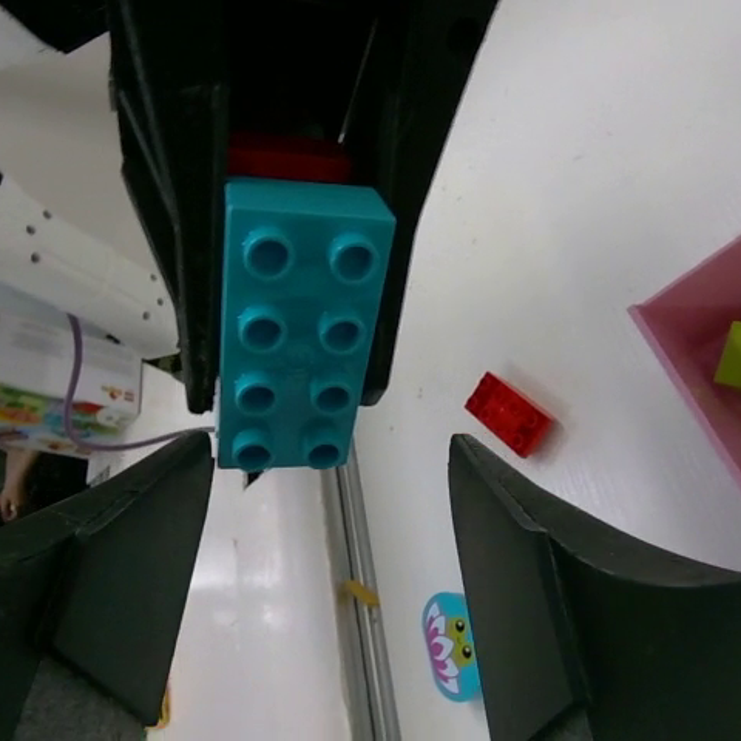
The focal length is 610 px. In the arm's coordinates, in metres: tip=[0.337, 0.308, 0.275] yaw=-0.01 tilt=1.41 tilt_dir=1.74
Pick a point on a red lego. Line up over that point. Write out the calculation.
Red lego: pixel (497, 405)
Spot straight below the gripper: (327, 444)
Gap right in the picture ≈ -0.101 m (measured in the arm's xy plane; from this camera angle, the point appears right of the landing spot)
Gap up in the picture ≈ 0.110 m
Picture right, in the arm's axes = (cos(yaw), sin(yaw)) = (cos(-0.01), sin(-0.01)) = (1.000, -0.010)
Picture up, in the arm's axes = (-sin(yaw), cos(yaw)) = (0.010, 1.000)
Move = gap right × picture right + gap up × picture up = -0.101 × (1.000, -0.010) + 0.110 × (0.010, 1.000) = (-0.100, 0.111) m
Goal = tip + move = (0.337, 0.308) + (-0.100, 0.111) = (0.237, 0.419) m
Distance to move = √((-0.100)² + 0.111²) = 0.149 m
Lined up before moving (within 0.02 m)? 0.149 ≥ 0.02, so no
